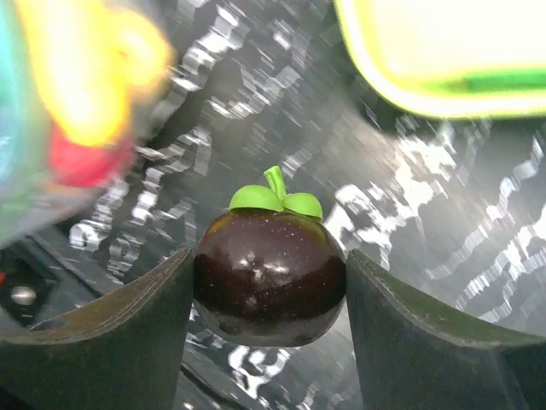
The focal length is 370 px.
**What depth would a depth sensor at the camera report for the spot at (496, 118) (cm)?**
29

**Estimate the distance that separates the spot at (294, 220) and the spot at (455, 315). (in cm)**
7

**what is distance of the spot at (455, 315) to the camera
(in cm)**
8

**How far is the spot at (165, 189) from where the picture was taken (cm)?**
35

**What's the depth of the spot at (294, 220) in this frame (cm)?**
14

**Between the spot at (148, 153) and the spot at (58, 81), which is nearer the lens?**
spot at (58, 81)

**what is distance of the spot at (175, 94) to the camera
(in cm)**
35

